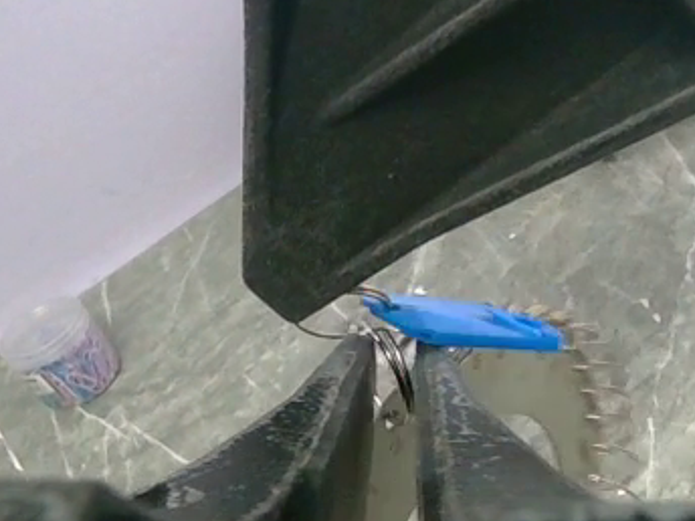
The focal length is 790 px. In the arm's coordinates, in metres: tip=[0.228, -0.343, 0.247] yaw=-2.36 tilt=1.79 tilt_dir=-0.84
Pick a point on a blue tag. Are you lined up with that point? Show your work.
Blue tag: at (435, 322)
Going straight down, the gripper lands at: (433, 361)
Offset right in the picture ≈ 0.003 m
Offset up in the picture ≈ 0.001 m
Picture right, in the arm's axes = (cos(yaw), sin(yaw)) = (cos(-2.36), sin(-2.36)) = (-0.710, -0.704)
Picture up, in the arm's axes = (-sin(yaw), cos(yaw)) = (0.704, -0.710)
Move = offset right × picture right + offset up × picture up = 0.003 × (-0.710, -0.704) + 0.001 × (0.704, -0.710) = (-0.001, -0.003) m
Target = tip + move = (0.228, -0.343) + (-0.001, -0.003) = (0.227, -0.346) m
Length of the move = √((-0.001)² + (-0.003)²) = 0.003 m
Lined up (within 0.02 m)? 0.003 < 0.02, so yes
